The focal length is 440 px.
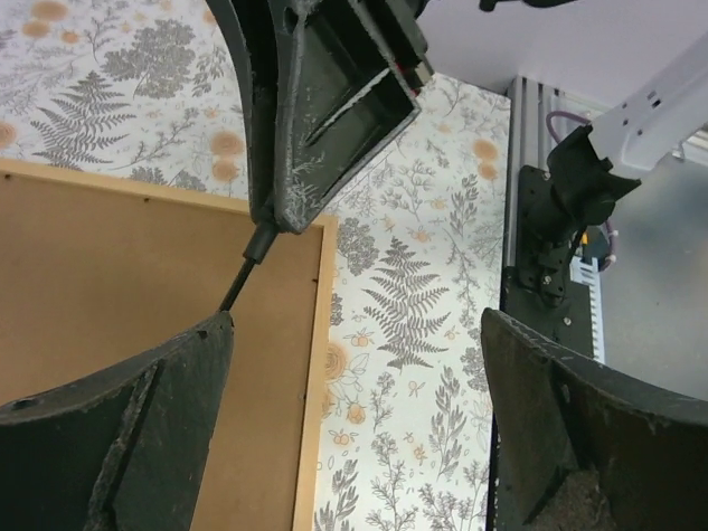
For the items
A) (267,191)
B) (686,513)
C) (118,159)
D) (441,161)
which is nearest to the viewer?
(686,513)

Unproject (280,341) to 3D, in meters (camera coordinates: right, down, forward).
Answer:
(-0.071, 0.073, 0.424)

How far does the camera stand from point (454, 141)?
0.621m

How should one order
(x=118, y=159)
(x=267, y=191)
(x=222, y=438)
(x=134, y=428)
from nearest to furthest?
(x=134, y=428)
(x=267, y=191)
(x=222, y=438)
(x=118, y=159)

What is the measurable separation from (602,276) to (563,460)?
0.549 m

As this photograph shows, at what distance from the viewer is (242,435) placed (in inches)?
14.91

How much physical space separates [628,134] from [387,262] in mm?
269

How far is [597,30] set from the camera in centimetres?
64.4

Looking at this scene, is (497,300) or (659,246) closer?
(497,300)

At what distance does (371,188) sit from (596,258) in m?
0.312

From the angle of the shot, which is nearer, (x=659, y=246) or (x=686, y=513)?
(x=686, y=513)

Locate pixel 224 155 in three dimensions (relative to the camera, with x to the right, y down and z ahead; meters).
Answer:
(-0.154, -0.130, 0.521)

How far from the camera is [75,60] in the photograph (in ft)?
1.767

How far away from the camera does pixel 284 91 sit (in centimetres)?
17.3

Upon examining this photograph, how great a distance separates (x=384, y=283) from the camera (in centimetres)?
48.8

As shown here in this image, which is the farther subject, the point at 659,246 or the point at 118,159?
the point at 659,246

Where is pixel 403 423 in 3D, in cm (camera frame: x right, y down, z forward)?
(4.8, 15.2, 42.1)

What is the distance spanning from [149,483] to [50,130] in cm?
52.9

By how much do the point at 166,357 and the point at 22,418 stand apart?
0.039 m

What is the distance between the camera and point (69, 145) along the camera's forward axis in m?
0.482

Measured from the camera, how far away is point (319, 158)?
184 millimetres

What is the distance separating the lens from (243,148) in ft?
1.746

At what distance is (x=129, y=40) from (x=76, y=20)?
0.069 metres
